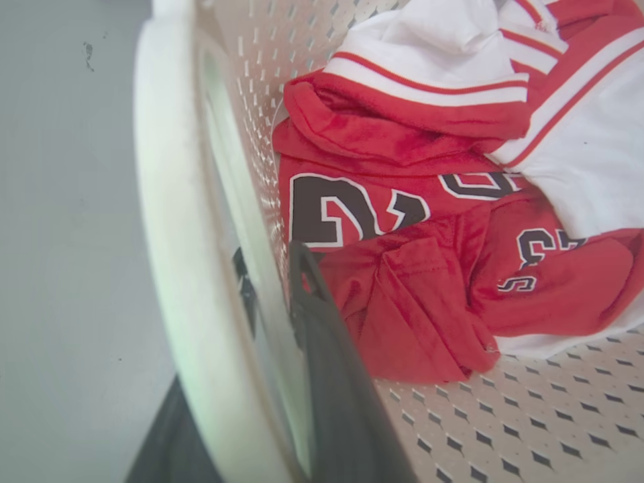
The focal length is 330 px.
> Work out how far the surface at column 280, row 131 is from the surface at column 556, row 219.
Roughly 0.163 m.
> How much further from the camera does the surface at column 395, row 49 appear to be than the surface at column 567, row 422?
0.026 m more distance.
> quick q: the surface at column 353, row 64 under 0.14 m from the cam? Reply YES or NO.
NO
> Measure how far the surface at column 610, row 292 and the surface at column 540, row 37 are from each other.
Somewhere around 0.143 m.
